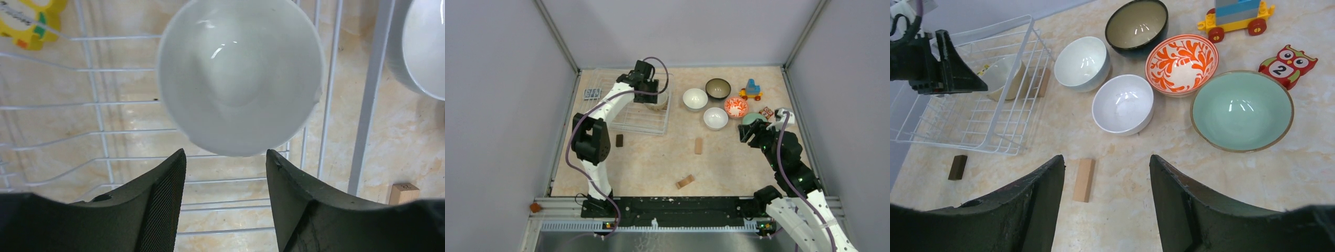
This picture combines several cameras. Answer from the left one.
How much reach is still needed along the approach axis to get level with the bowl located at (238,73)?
11 cm
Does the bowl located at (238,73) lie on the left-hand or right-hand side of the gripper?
right
